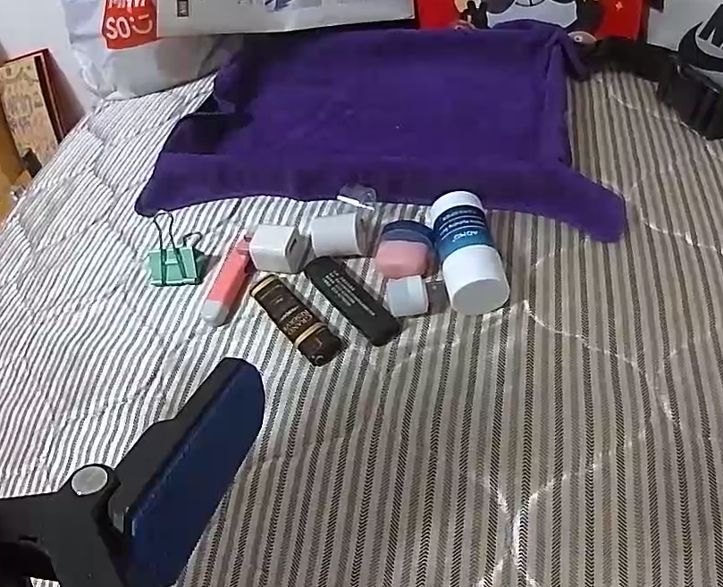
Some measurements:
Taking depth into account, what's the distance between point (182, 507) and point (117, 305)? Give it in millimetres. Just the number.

358

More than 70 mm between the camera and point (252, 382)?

Yes

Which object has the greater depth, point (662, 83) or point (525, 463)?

point (662, 83)

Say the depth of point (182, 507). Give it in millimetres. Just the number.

85

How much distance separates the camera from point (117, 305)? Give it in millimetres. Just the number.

404

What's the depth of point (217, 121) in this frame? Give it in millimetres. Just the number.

489

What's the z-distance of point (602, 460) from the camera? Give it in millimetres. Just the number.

252

